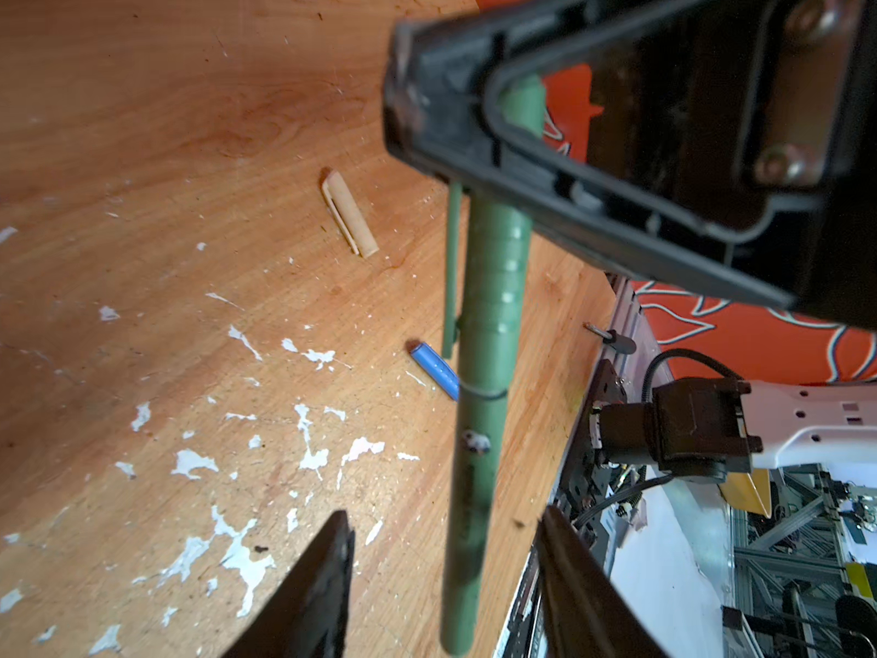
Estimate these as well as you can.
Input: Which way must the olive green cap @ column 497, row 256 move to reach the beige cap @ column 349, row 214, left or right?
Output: Left
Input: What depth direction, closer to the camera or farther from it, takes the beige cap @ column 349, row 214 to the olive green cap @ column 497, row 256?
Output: Closer
